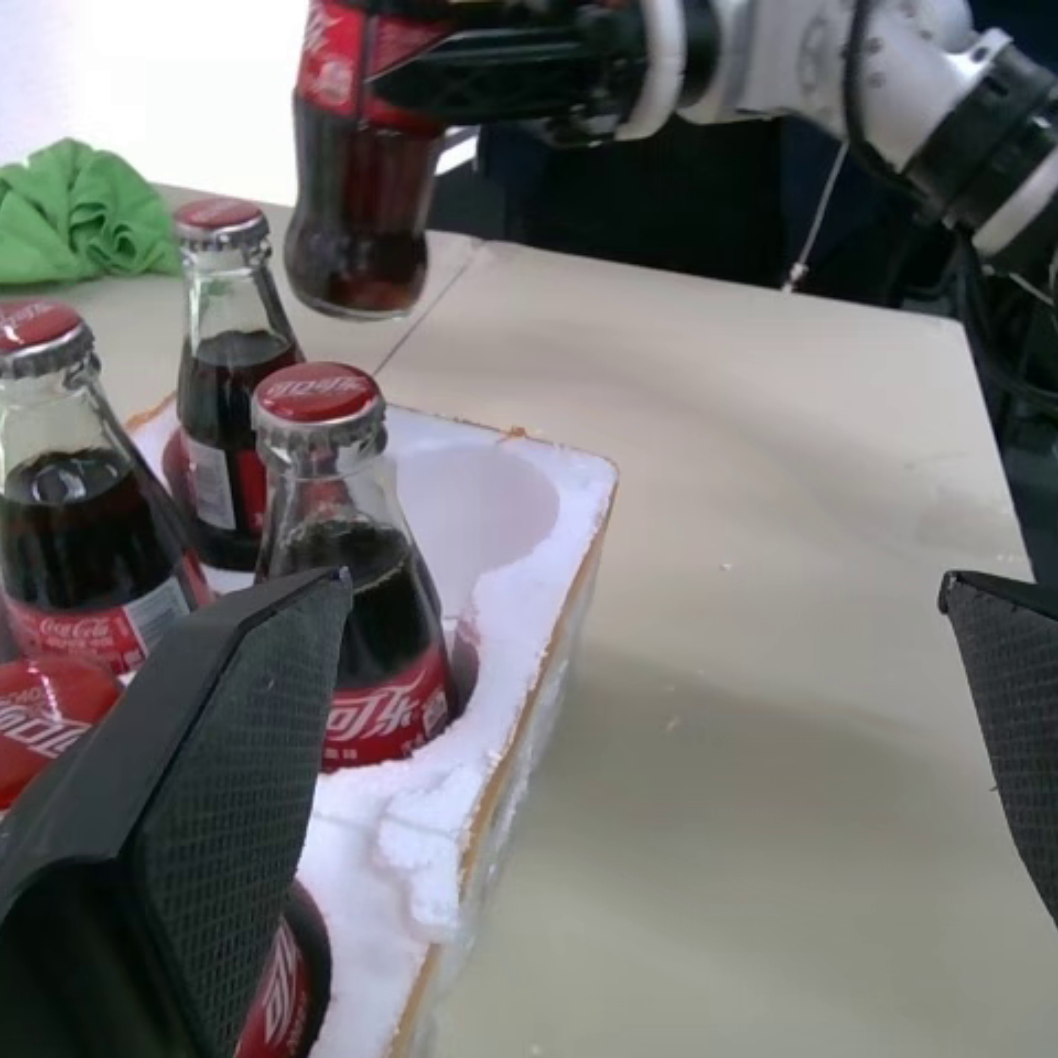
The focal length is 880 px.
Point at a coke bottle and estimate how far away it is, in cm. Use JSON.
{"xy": [355, 243], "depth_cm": 32.4}
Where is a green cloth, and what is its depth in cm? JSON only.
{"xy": [71, 214], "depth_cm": 62.8}
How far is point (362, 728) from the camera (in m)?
0.22
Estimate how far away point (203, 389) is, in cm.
28.4
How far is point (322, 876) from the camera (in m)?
0.20
